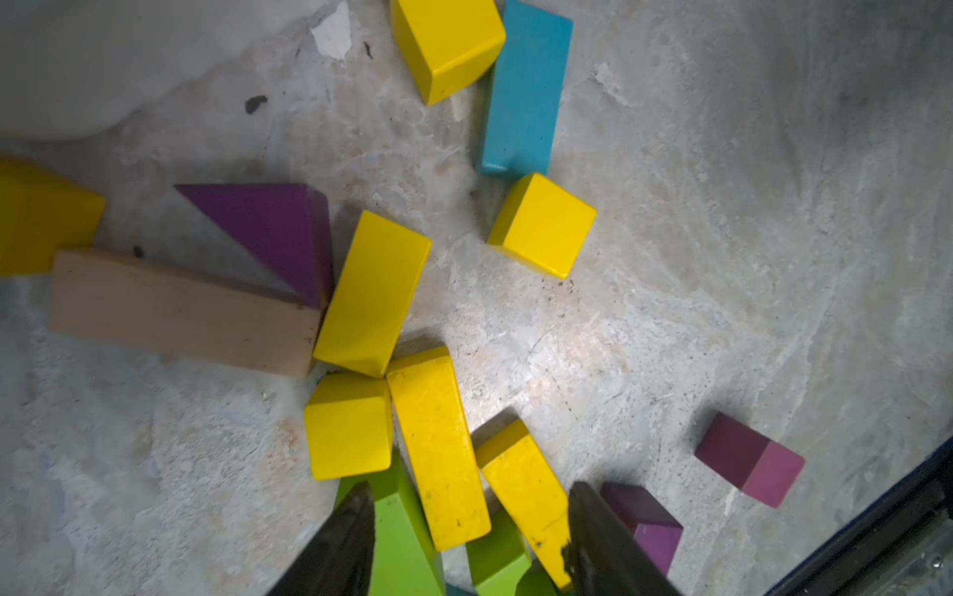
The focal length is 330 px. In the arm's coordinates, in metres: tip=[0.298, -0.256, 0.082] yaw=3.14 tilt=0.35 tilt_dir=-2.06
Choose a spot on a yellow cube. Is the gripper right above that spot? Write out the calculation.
Yellow cube: pixel (348, 426)
Where the gripper would land: (449, 402)
Offset right in the picture ~ -0.041 m
Offset up in the picture ~ 0.001 m
Picture right, in the arm's axes = (cos(yaw), sin(yaw)) = (cos(3.14), sin(3.14)) = (-1.000, 0.002)
Picture up, in the arm's axes = (-sin(yaw), cos(yaw)) = (-0.002, -1.000)
Move = offset right * picture right + offset up * picture up = -0.041 * (-1.000, 0.002) + 0.001 * (-0.002, -1.000) = (0.041, -0.001) m
Target = tip + move = (0.298, -0.256) + (0.041, -0.001) = (0.339, -0.257) m
Length of the move = sqrt(0.041**2 + (-0.001)**2) = 0.041 m
Lined up (within 0.02 m)? 0.041 >= 0.02, so no
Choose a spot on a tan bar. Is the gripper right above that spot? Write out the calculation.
Tan bar: pixel (180, 310)
Where the gripper would land: (449, 402)
Offset right in the picture ~ -0.102 m
Offset up in the picture ~ 0.044 m
Picture right, in the arm's axes = (cos(yaw), sin(yaw)) = (cos(3.14), sin(3.14)) = (-1.000, 0.002)
Picture up, in the arm's axes = (-sin(yaw), cos(yaw)) = (-0.002, -1.000)
Move = offset right * picture right + offset up * picture up = -0.102 * (-1.000, 0.002) + 0.044 * (-0.002, -1.000) = (0.102, -0.044) m
Target = tip + move = (0.298, -0.256) + (0.102, -0.044) = (0.400, -0.300) m
Length of the move = sqrt(0.102**2 + (-0.044)**2) = 0.111 m
Lined up (within 0.02 m)? 0.111 >= 0.02, so no
